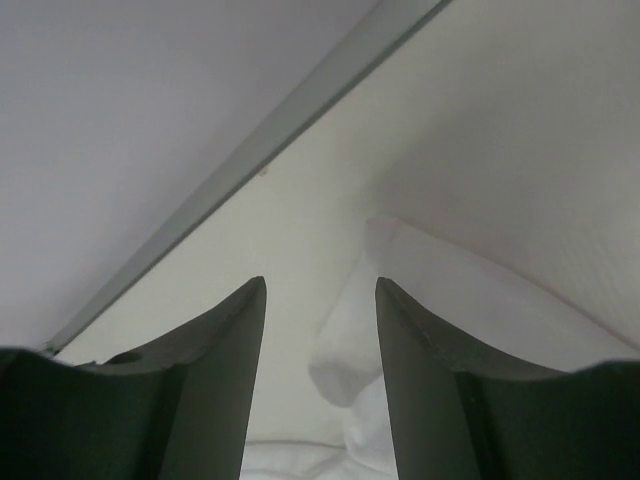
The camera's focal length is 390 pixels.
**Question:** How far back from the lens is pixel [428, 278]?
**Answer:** 19.6 centimetres

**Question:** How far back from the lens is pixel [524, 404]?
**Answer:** 4.5 centimetres

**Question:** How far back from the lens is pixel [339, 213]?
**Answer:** 22.2 centimetres

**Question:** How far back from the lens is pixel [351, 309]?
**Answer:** 23.2 centimetres

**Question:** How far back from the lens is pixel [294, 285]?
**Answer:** 25.9 centimetres

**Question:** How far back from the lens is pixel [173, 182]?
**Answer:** 28.3 centimetres

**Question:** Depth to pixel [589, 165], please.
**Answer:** 14.4 centimetres

